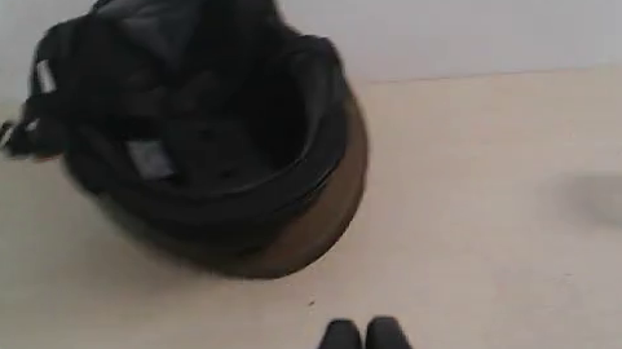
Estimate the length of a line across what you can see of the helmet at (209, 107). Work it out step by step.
Physical size ≈ 23.0 cm
Opposite edges: (131, 233), (275, 3)
Apparent size = √((275 - 131)² + (233 - 3)²) = 271 px
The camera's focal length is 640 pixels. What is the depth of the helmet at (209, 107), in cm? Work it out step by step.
Distance from the camera = focal length × physical size / apparent size = 640 × 23.0 / 271 = 54.3 cm
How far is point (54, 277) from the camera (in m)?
0.537
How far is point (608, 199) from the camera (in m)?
0.581
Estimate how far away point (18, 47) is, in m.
0.673
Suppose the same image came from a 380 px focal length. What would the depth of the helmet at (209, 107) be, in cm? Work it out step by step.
Distance from the camera = focal length × physical size / apparent size = 380 × 23.0 / 271 = 32.3 cm
